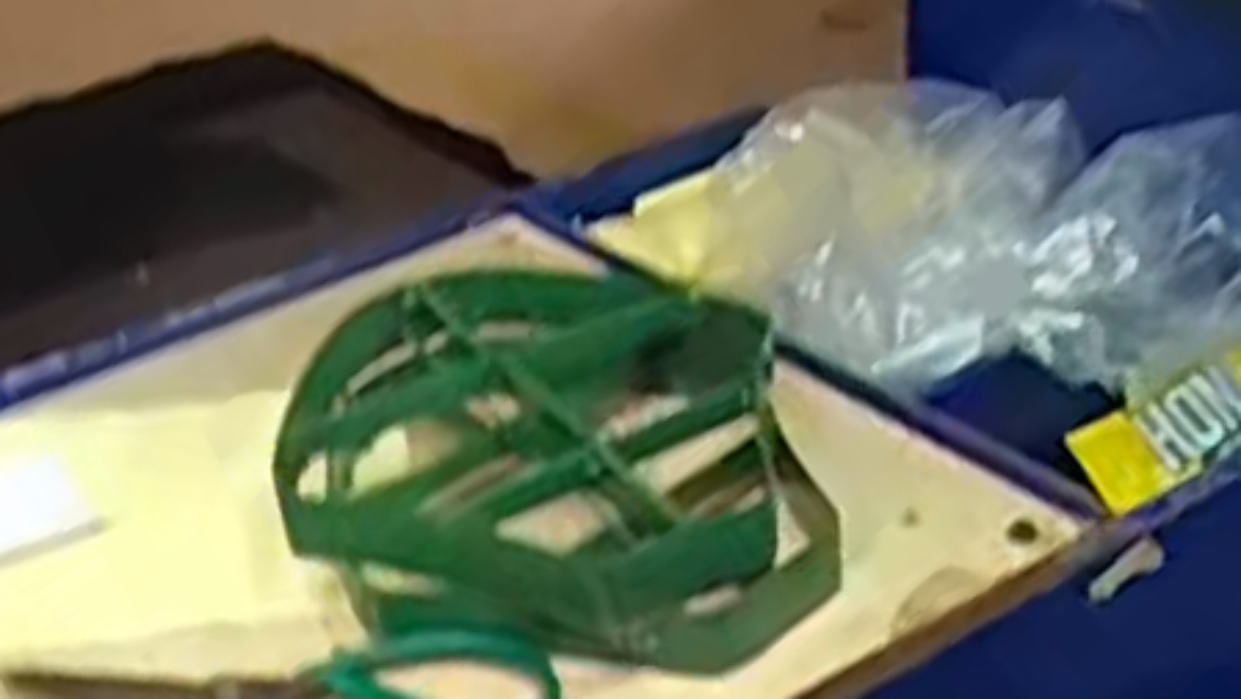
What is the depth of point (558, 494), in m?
0.700
